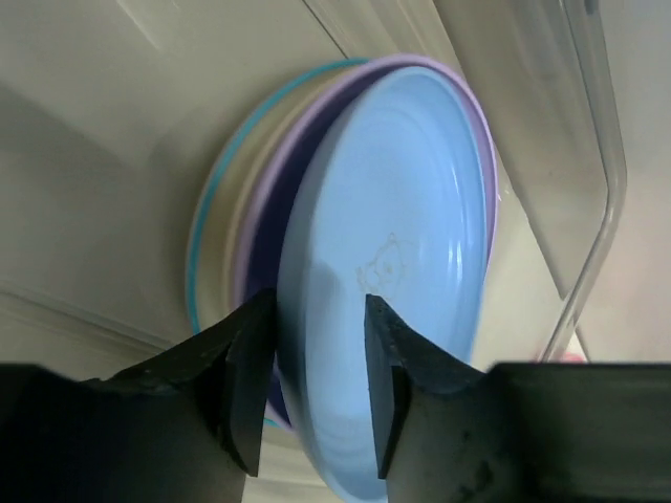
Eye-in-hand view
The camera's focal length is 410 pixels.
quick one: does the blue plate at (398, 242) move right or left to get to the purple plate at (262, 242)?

left

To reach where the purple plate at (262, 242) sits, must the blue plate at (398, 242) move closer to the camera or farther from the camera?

closer

